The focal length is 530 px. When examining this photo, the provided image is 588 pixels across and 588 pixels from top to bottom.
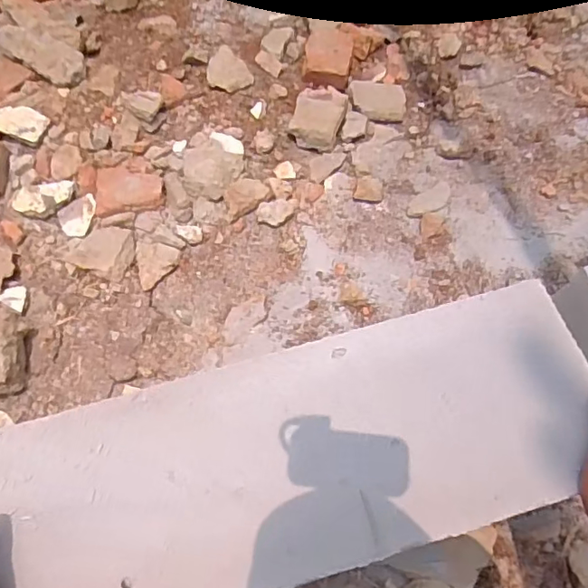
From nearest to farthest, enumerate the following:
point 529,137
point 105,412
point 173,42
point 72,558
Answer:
point 72,558, point 105,412, point 529,137, point 173,42

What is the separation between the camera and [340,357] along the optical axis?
1.662 feet

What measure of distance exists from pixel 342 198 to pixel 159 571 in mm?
562

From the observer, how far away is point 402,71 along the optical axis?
2.990 ft

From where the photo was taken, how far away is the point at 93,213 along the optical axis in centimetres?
80.0

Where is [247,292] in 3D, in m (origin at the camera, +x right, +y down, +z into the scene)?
(-0.066, -0.002, 0.749)

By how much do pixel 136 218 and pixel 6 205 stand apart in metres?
0.21

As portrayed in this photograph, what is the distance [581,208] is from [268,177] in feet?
1.52

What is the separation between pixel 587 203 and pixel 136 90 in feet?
2.38

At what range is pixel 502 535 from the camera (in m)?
0.62

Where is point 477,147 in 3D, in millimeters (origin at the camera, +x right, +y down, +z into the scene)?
(290, -233, 842)

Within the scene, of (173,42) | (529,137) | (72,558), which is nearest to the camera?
(72,558)

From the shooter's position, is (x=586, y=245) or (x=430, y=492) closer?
(x=430, y=492)

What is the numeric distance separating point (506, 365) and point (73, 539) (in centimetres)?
41.0

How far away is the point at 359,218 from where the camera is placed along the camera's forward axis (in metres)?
0.79

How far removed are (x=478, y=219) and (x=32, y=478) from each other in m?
0.65

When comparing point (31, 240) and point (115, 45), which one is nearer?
point (31, 240)

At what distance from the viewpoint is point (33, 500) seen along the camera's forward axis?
46.0 centimetres

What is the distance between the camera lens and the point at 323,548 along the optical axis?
43.5 centimetres

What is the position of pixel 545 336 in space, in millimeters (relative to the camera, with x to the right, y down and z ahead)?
(237, 40, 502)

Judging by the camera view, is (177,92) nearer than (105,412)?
No

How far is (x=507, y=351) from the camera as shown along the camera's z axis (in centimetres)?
50.1

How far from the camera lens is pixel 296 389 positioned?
19.45 inches
